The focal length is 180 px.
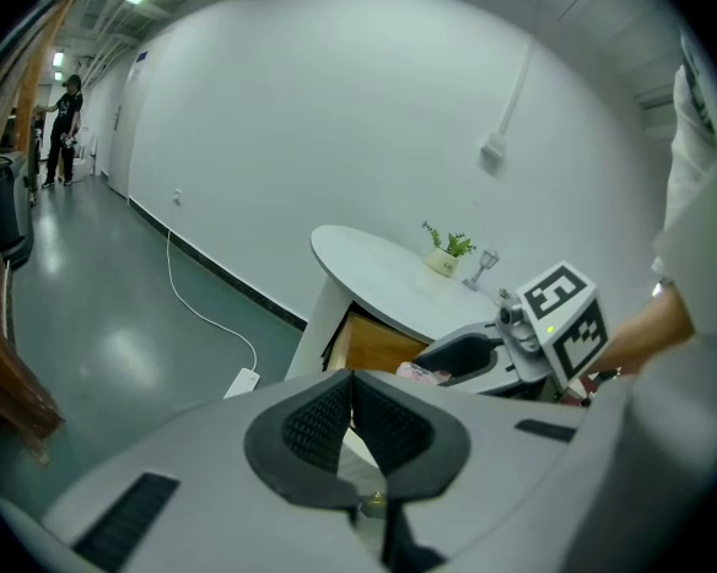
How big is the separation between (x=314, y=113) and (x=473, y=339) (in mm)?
1053

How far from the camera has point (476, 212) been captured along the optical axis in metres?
0.710

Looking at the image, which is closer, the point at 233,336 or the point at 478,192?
the point at 478,192

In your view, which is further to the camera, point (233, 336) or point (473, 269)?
point (233, 336)

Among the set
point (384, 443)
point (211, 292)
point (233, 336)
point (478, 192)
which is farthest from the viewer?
point (211, 292)

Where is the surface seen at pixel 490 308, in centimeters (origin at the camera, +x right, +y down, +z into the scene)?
(49.9, 8.8, 62.0)

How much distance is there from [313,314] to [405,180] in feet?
2.180

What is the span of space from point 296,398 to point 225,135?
1.410 metres

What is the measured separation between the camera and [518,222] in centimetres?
67.8

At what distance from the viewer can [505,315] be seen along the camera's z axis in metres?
0.168

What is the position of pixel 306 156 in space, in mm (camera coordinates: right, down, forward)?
(-248, -625, 752)

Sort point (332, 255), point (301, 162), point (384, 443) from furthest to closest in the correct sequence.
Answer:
point (301, 162), point (332, 255), point (384, 443)

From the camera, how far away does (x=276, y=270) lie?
103.1 centimetres

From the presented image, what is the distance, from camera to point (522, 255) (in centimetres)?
72.8

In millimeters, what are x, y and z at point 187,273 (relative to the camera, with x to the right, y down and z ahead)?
(-1223, -84, 1033)

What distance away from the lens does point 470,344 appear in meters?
0.205

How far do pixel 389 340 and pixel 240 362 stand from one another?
795 millimetres

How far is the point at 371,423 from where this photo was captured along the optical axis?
0.278 feet

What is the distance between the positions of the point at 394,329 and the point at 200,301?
3.844 feet

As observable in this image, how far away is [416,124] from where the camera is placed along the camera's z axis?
61.4 cm

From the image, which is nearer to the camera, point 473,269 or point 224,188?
point 473,269

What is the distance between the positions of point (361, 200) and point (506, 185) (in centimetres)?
66.6

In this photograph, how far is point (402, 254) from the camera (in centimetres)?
65.3
